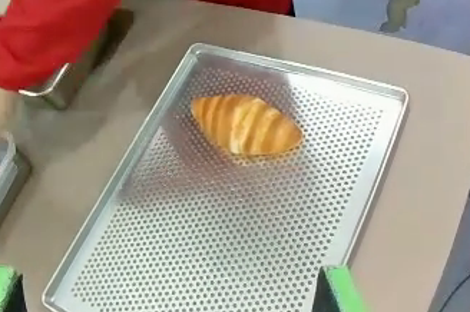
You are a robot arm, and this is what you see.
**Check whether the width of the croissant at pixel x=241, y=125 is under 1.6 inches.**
no

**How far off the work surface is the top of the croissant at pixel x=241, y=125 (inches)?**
1.9

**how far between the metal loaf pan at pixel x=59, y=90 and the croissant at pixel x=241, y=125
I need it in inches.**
11.2

